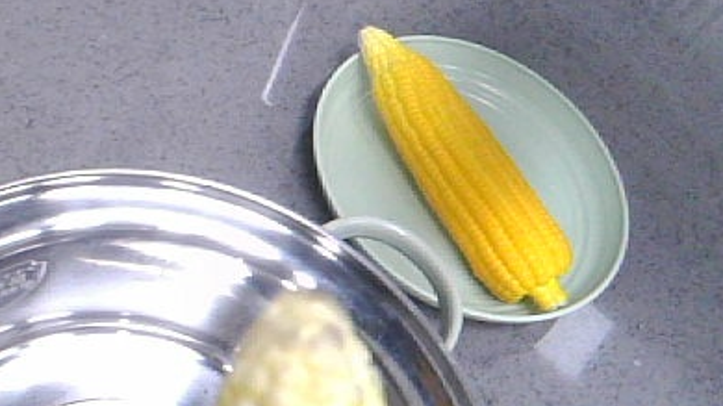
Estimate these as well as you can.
Input: Measure the width of the corn at (518, 249) from the image. Tell me briefly.
Output: roughly 0.048 metres
Input: how long the corn at (518, 249) is? Answer in a sentence.
Output: That's around 0.192 metres.
Input: Which sits further from the lens, the corn at (518, 249) or the green plate at (558, 151)? Tell me briefly.
Output: the green plate
